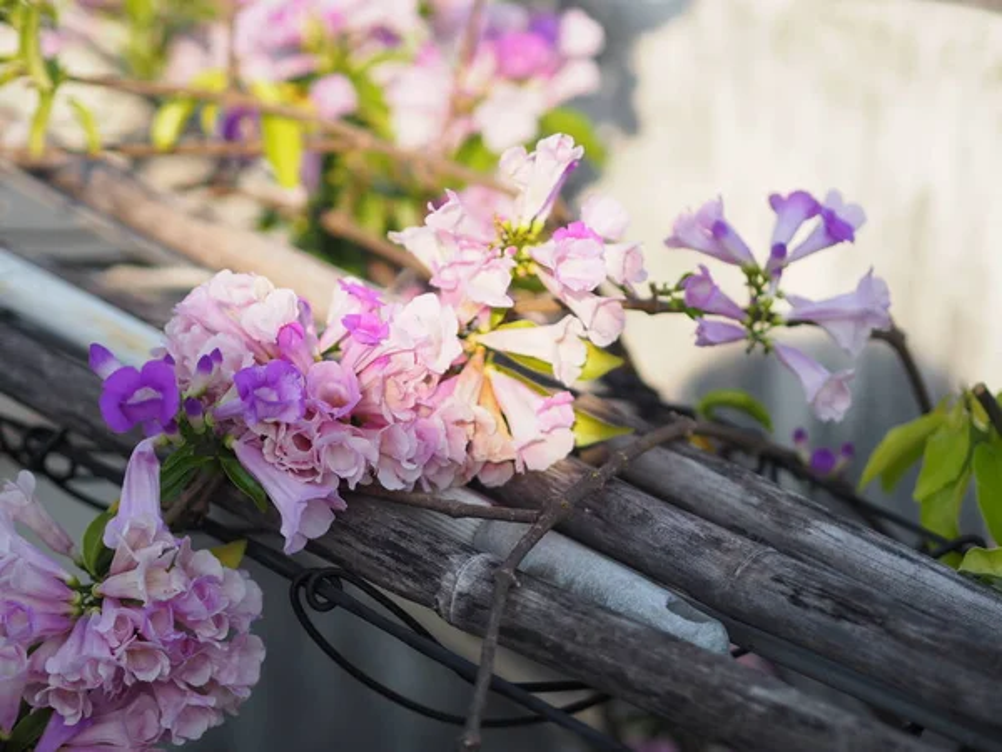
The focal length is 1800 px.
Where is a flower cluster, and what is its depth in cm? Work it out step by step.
Pixel: (396, 356)
Edges: (111, 426), (642, 271)
Size in the image = sqrt((642 - 111)^2 + (426 - 271)^2) = 553 px
Actual size ≈ 28.5 cm
Distance = focal length * actual size / size in the image = 1800 * 28.5 / 553 = 92.8 cm
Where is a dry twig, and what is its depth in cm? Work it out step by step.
Pixel: (453, 507)
Edges: (361, 492), (538, 518)
Size in the image = sqrt((538 - 361)^2 + (518 - 492)^2) = 179 px
Actual size ≈ 9.1 cm
Distance = focal length * actual size / size in the image = 1800 * 9.1 / 179 = 91.5 cm
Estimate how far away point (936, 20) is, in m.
1.462
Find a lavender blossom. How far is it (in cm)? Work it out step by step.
Pixel: (137, 395)
Edges: (92, 363), (174, 415)
Size in the image = sqrt((174 - 92)^2 + (415 - 363)^2) = 97 px
Actual size ≈ 4.8 cm
Distance = focal length * actual size / size in the image = 1800 * 4.8 / 97 = 89.1 cm
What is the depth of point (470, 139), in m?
1.653
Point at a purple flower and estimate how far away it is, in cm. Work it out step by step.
Pixel: (291, 498)
Edges: (237, 442), (324, 532)
Size in the image = sqrt((324 - 237)^2 + (532 - 442)^2) = 125 px
Actual size ≈ 6.3 cm
Distance = focal length * actual size / size in the image = 1800 * 6.3 / 125 = 90.7 cm
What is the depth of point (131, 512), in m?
0.901
